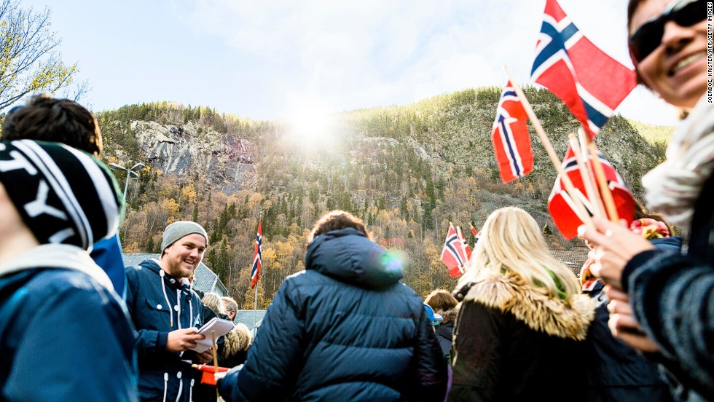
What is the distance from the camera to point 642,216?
281 cm

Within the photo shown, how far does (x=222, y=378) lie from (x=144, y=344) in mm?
664

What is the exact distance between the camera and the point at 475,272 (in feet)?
7.69

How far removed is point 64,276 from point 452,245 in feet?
30.8

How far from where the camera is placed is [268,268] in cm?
7106

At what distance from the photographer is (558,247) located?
70.5 metres

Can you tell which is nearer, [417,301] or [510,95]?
[417,301]

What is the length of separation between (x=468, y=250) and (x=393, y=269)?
424 inches

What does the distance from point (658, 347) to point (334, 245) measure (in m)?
1.49

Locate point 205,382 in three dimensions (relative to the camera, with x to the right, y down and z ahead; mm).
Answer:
(-1139, 1363, 3008)

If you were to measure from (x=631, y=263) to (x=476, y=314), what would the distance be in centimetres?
129

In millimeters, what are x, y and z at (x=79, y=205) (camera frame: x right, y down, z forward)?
(-729, 11, 1056)

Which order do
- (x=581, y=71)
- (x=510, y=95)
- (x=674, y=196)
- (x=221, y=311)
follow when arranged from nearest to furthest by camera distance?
(x=674, y=196) → (x=581, y=71) → (x=510, y=95) → (x=221, y=311)

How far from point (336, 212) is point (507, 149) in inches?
75.3

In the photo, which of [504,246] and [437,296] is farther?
[437,296]

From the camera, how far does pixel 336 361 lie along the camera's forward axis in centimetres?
190

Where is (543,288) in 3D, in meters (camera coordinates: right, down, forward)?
(0.96, 0.45, 2.06)

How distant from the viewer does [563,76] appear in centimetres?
204

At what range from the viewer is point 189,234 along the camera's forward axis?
3209 mm

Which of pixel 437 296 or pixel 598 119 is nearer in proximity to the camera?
pixel 598 119

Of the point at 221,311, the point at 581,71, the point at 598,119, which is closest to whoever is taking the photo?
the point at 598,119

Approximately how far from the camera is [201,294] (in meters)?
3.75

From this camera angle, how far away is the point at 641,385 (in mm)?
1862
